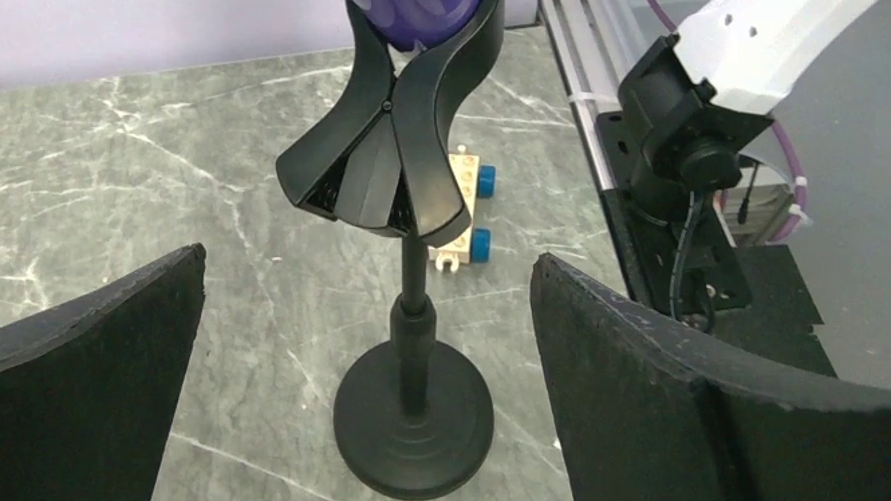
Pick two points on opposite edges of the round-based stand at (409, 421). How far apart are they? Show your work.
Actual size ≈ 10.9 cm
Endpoints: (334, 421), (492, 421)
Size in the image = 492 - 334 = 158 px
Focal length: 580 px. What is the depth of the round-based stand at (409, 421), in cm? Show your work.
Depth = focal length × actual size / size in the image = 580 × 10.9 / 158 = 40.0 cm
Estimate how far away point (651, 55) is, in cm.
38.7
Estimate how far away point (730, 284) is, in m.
0.428
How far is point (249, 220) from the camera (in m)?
0.524
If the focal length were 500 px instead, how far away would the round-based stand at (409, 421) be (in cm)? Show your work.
Depth = focal length × actual size / size in the image = 500 × 10.9 / 158 = 34.5 cm
